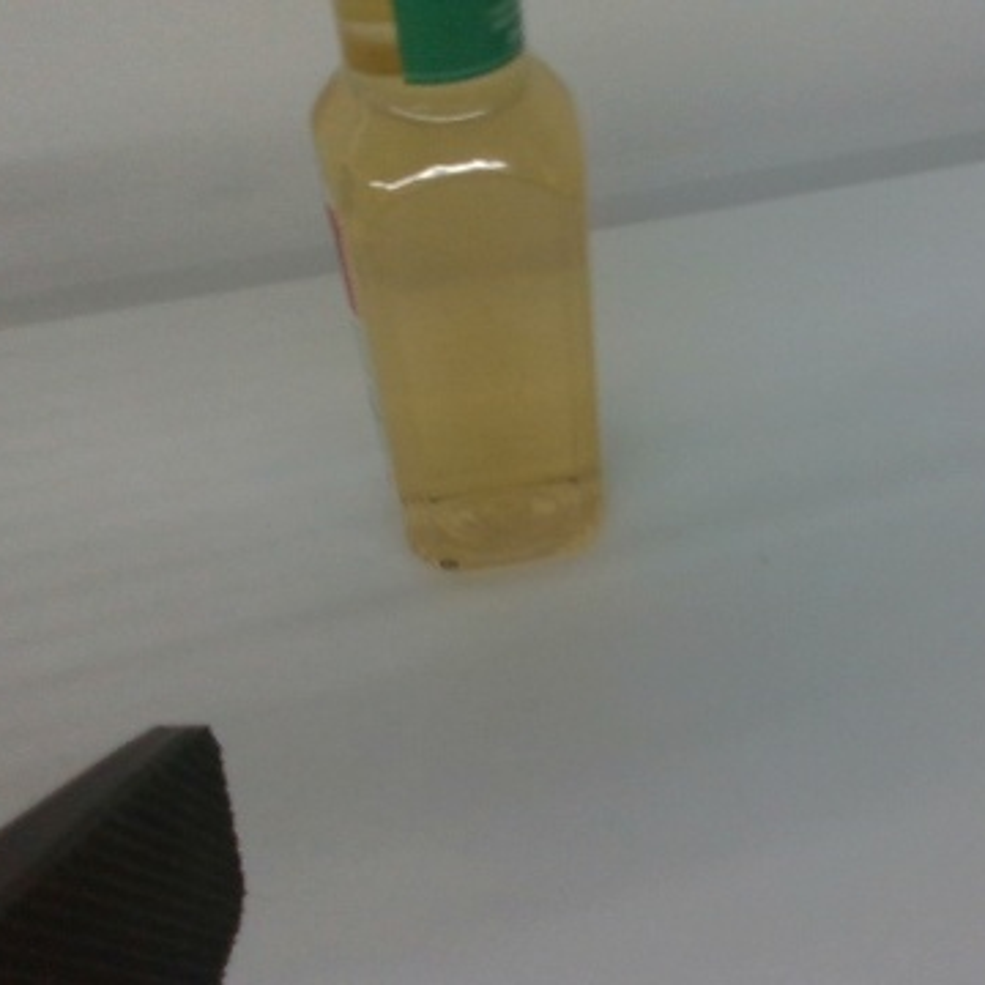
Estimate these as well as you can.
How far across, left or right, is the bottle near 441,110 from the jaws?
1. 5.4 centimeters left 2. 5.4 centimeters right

1. 5.4 centimeters left

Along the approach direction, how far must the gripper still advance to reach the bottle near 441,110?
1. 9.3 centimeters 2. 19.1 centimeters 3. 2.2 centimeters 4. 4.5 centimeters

2. 19.1 centimeters

